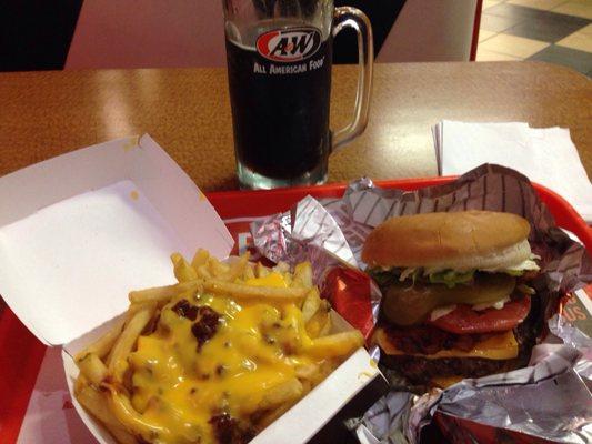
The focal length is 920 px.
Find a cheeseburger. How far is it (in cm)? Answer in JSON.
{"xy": [453, 293], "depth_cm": 56.4}
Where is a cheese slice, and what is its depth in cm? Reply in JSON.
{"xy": [479, 350], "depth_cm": 56.5}
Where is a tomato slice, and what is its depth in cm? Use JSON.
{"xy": [484, 318], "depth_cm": 56.5}
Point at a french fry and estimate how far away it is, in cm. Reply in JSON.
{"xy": [252, 291], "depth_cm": 49.5}
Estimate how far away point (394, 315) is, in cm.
57.4
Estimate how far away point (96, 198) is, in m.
0.580
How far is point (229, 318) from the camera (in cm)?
48.7
